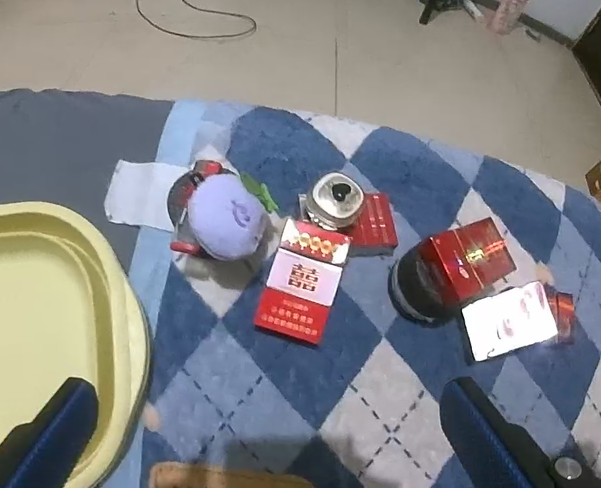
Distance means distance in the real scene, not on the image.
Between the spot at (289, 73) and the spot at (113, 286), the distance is 99 centimetres.
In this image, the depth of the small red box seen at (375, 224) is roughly 37 centimetres.
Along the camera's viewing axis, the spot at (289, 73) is 112 centimetres out.
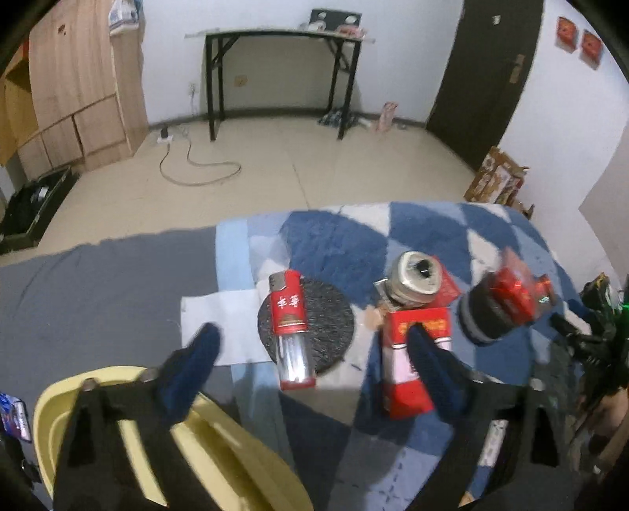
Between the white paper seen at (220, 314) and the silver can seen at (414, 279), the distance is 17 centimetres.
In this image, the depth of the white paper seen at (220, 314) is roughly 20 centimetres.
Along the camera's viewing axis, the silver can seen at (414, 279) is 19 centimetres out.
